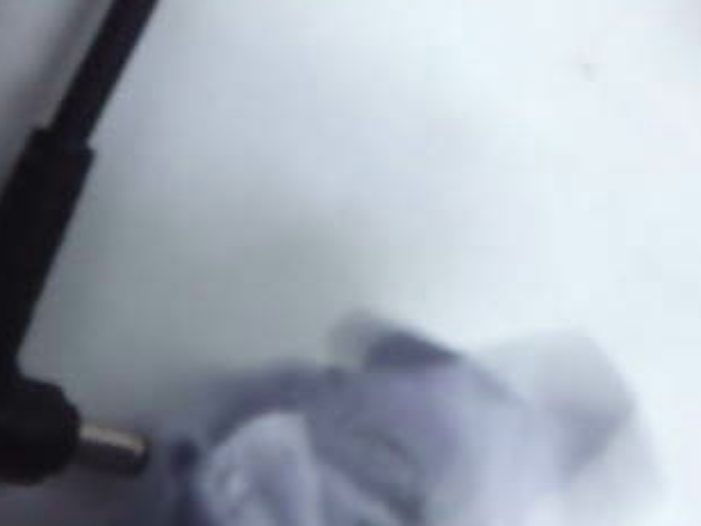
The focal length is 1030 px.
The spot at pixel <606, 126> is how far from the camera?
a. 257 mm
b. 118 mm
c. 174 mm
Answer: b
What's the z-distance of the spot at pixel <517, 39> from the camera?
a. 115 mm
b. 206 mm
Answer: a
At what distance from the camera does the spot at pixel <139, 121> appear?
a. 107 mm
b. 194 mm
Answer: a
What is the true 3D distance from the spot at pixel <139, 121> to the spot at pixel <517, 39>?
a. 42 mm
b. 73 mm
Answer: a
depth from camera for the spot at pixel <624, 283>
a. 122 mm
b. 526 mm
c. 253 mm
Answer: a
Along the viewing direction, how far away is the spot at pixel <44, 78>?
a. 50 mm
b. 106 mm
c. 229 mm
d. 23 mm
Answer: b
